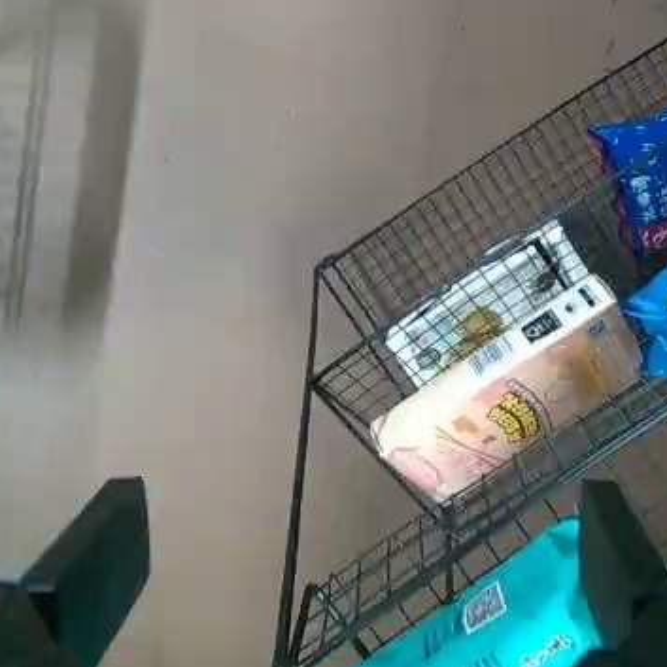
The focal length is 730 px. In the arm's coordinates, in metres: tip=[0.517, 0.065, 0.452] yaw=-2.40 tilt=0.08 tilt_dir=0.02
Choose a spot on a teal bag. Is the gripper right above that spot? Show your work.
Teal bag: at (501, 613)
Going straight down, the gripper lands at: (432, 260)
Error right in the image ~ 0.032 m
Error up in the image ~ -0.071 m
Image right, in the arm's axes = (cos(yaw), sin(yaw)) = (cos(-2.40), sin(-2.40)) = (-0.737, -0.675)
Image up, in the arm's axes = (-sin(yaw), cos(yaw)) = (0.675, -0.737)
Move = error right * image right + error up * image up = 0.032 * (-0.737, -0.675) + (-0.071) * (0.675, -0.737) = (-0.072, 0.031) m
Goal = tip + move = (0.517, 0.065) + (-0.072, 0.031) = (0.445, 0.096) m
Distance to move = sqrt((-0.072)**2 + 0.031**2) = 0.078 m
Lined up (within 0.02 m)? 0.078 >= 0.02, so no
